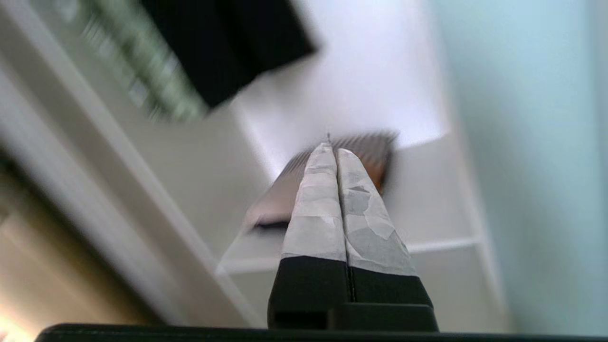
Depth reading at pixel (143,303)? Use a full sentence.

The camera depth at pixel (143,303) is 87.6 cm.

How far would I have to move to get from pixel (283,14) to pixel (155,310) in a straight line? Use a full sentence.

The straight-line distance between pixel (283,14) and pixel (155,310) is 90.9 cm.

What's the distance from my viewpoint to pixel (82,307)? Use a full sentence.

From the lens, pixel (82,307) is about 76.7 cm away.

